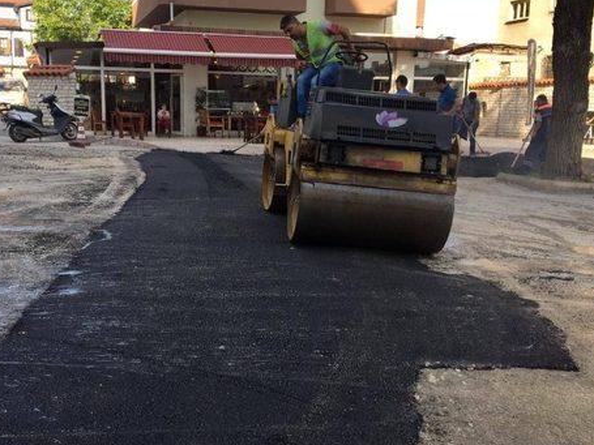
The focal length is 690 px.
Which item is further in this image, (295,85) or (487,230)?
(487,230)

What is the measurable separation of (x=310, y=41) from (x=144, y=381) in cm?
466

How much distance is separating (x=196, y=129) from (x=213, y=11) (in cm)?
417

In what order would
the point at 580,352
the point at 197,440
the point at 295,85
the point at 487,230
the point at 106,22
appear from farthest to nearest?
the point at 106,22 > the point at 487,230 > the point at 295,85 > the point at 580,352 > the point at 197,440

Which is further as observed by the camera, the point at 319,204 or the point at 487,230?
the point at 487,230

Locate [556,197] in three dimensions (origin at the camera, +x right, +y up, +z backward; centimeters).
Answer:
(463, 44, -1260)

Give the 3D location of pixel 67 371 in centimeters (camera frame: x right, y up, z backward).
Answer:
(-130, -84, -381)

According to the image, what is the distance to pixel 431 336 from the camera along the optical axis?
4.73 metres

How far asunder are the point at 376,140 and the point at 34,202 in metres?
5.00

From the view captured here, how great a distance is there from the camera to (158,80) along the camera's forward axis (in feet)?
77.8

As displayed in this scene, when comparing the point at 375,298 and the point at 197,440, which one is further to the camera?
the point at 375,298

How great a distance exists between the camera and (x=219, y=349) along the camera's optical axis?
13.9ft

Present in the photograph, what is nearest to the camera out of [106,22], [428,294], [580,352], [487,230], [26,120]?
[580,352]

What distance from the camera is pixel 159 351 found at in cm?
415

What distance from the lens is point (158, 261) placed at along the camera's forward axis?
6.21m

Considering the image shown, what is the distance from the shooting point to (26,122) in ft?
58.9

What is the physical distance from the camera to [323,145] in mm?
6357

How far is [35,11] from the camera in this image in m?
41.9

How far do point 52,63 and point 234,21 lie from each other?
6490 millimetres

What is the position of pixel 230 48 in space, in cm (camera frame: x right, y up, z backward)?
(-214, 555, -2214)

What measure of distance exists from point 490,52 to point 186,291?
29.0m

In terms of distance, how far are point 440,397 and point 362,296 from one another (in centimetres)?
174

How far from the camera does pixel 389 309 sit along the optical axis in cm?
521
